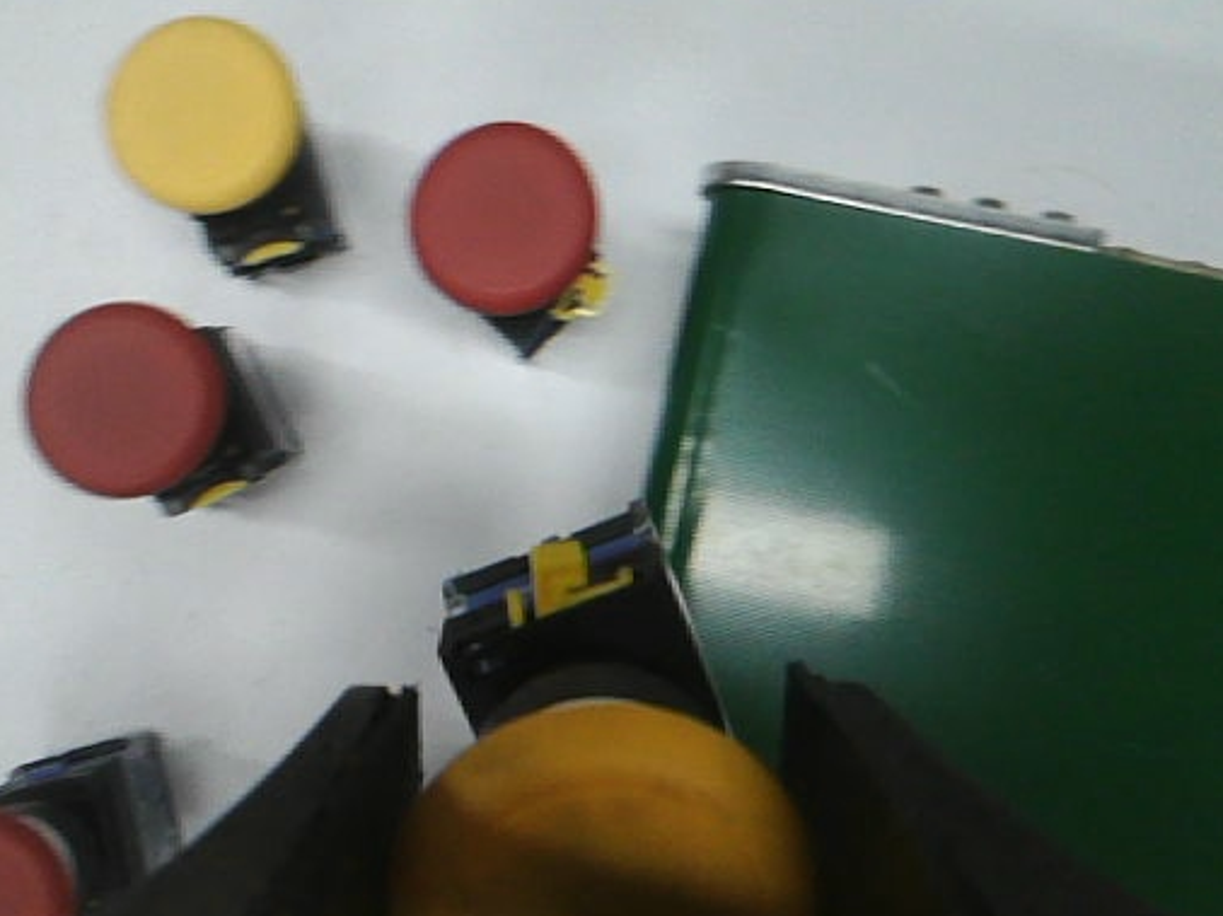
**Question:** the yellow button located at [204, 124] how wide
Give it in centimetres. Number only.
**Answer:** 3.7

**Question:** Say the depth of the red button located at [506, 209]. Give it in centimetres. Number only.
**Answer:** 23.5

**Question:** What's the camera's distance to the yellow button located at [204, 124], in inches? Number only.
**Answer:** 9.2

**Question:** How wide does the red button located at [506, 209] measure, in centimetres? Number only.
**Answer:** 3.6

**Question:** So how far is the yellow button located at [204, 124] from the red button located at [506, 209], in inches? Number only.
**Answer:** 2.4

